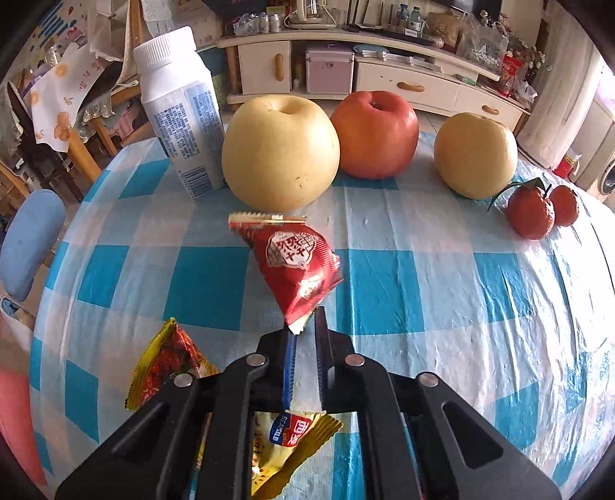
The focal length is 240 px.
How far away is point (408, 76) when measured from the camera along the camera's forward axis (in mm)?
824

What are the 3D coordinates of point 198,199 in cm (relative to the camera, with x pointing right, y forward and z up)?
(-9.2, 17.9, 4.6)

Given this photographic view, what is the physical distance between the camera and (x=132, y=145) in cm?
24.0

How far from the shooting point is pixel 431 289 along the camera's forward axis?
0.140 meters

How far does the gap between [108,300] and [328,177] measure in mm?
190

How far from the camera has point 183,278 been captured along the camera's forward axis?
0.145 meters

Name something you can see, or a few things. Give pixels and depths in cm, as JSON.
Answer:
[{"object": "blue label", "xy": [288, 434], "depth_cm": 8.1}, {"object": "blue-and-white checked plastic tablecloth", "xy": [442, 292], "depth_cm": 13.9}, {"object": "large pale yellow pear", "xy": [280, 154], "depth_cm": 12.2}, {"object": "yellow-and-red crinkled wrapper", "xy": [168, 360], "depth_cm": 9.2}, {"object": "small red triangular snack wrapper", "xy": [297, 265], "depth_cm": 10.1}]

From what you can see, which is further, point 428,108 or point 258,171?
point 428,108

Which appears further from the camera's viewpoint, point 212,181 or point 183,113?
point 212,181

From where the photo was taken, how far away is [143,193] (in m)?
0.188

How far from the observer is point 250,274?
14.7 centimetres

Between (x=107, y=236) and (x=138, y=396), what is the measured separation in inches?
6.22

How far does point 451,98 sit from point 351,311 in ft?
4.416

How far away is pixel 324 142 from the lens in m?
0.128

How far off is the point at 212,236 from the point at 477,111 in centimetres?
149.1

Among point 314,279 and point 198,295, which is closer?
point 314,279

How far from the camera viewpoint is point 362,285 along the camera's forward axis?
142 millimetres

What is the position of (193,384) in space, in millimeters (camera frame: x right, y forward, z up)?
(-38, 63, -43)
